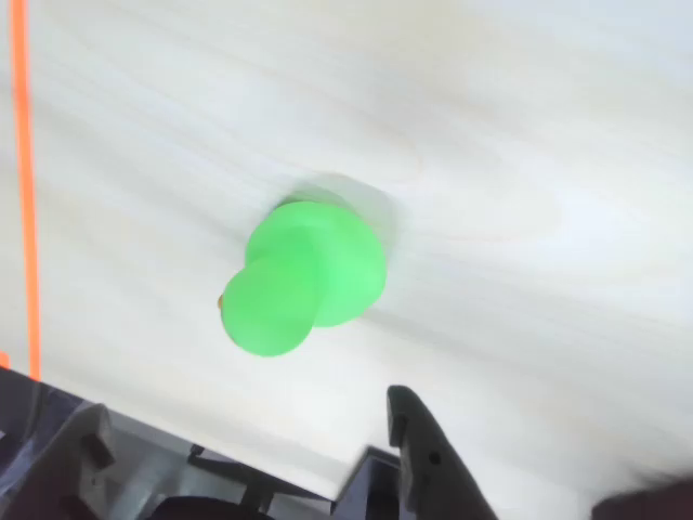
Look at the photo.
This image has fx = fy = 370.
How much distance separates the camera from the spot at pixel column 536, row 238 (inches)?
6.9
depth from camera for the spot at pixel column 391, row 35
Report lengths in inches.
6.4
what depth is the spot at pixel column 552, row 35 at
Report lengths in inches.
5.9
